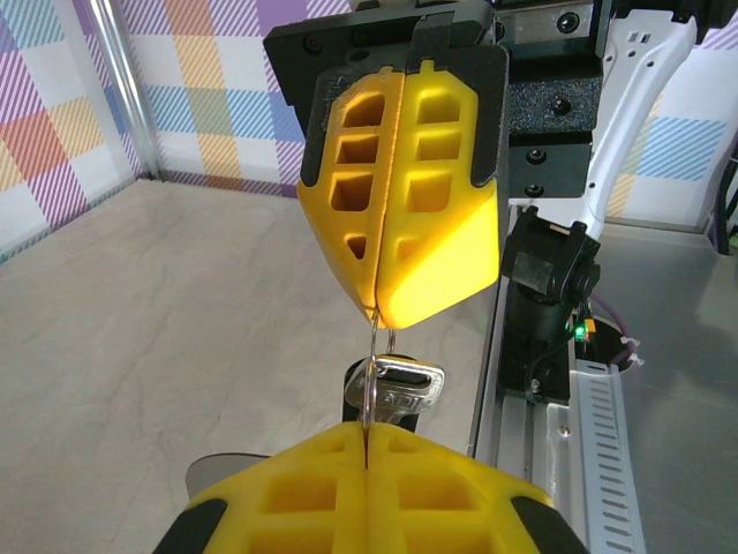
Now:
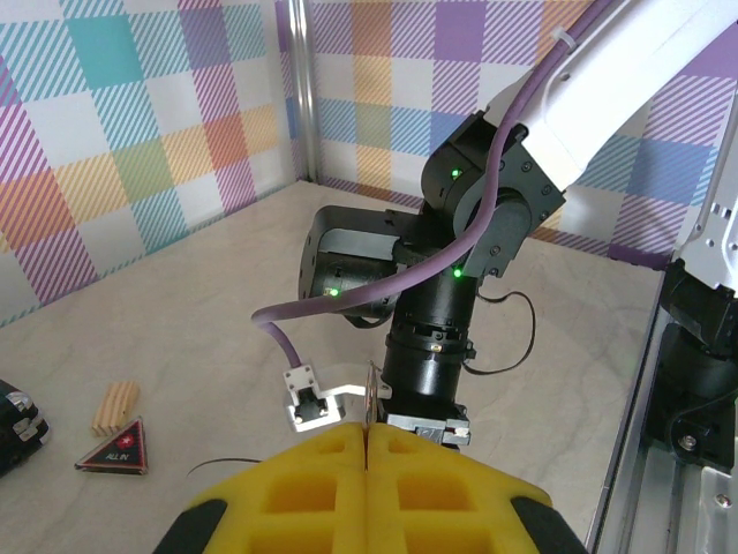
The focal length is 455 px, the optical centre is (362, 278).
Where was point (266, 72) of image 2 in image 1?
[72, 59]
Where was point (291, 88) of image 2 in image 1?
[107, 76]
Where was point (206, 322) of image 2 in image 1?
[39, 362]
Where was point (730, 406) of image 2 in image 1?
[565, 345]
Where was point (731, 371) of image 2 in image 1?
[559, 314]
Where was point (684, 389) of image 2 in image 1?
[527, 337]
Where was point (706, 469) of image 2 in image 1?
[550, 405]
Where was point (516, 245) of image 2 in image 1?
moved
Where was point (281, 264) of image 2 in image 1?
[126, 279]
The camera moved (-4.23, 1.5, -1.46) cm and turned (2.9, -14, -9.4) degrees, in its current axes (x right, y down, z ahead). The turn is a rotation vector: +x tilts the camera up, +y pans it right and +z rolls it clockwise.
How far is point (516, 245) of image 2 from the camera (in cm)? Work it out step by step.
Match in image 1: it moved, so can't triangulate
Depth ≈ 27.1 cm
